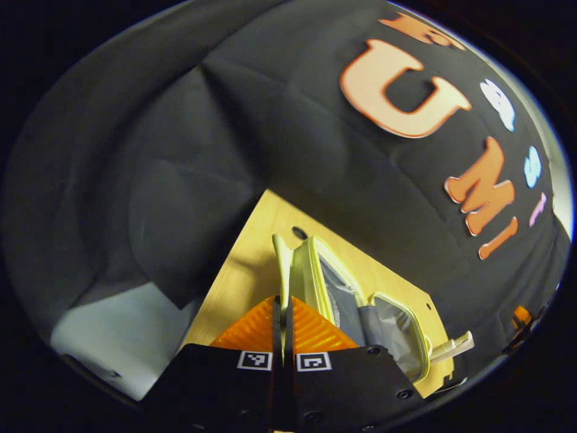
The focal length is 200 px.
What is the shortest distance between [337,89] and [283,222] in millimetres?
457

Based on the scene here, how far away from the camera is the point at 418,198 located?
1.762ft

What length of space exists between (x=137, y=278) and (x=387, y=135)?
114.6cm

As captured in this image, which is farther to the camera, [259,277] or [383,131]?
[383,131]

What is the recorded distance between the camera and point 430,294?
2.694ft

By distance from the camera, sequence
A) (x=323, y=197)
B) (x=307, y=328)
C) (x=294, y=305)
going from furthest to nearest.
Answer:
(x=323, y=197) → (x=294, y=305) → (x=307, y=328)

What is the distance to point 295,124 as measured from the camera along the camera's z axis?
1.552 feet

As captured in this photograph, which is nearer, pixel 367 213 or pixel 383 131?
pixel 383 131

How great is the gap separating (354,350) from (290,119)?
1.788 ft

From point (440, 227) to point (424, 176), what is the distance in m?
0.255

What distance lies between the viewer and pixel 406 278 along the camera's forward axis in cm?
78.6

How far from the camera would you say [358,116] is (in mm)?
435

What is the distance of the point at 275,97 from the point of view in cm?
42.1

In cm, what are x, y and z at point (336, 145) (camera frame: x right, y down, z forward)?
(13.7, -22.8, 49.7)

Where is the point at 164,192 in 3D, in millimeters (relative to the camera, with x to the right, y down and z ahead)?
(-369, -85, 484)

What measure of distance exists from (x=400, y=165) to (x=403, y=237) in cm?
32.8

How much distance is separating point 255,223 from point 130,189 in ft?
1.381

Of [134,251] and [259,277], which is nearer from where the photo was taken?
[259,277]

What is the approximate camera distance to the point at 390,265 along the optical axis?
754mm

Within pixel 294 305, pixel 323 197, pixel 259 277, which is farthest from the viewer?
pixel 323 197

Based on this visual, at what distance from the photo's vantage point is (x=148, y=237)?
1.711 ft

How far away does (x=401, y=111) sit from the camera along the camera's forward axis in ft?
1.274

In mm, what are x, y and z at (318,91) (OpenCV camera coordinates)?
(80, -374, 403)
